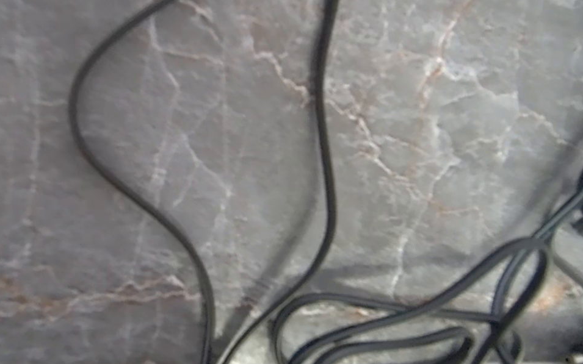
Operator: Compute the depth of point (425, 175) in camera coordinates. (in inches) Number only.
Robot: 4.7
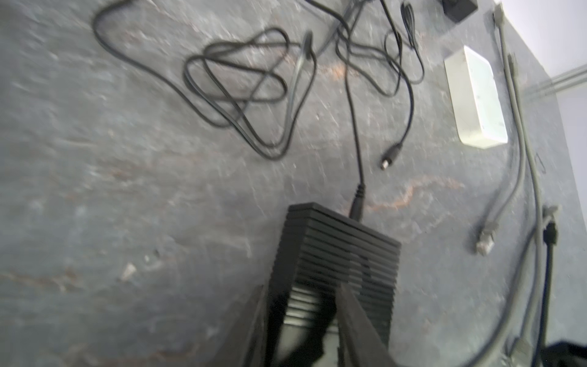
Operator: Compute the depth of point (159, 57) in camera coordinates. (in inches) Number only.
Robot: 4.1
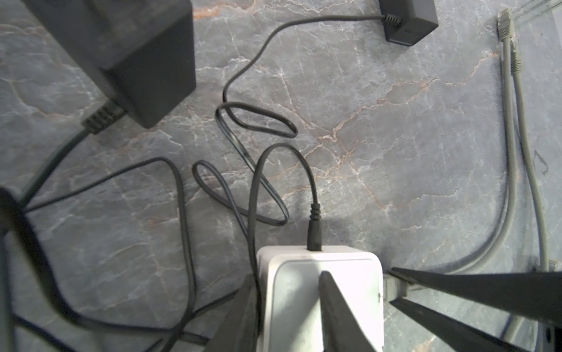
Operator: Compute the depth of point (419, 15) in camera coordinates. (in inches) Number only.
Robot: 6.1
